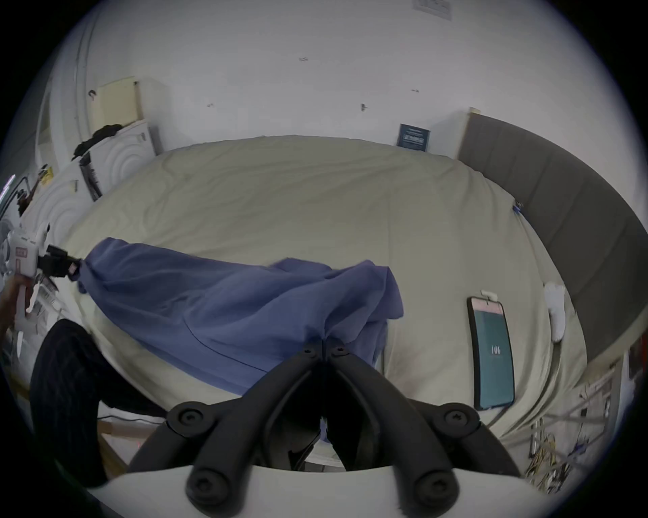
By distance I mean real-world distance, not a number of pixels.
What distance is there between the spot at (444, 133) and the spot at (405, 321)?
Straight line: 46.4 inches.

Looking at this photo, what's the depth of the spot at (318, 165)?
It's about 20.6 inches away.

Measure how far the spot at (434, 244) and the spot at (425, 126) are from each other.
They're about 38.3 inches apart.

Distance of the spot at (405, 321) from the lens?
That's 8.4 inches.

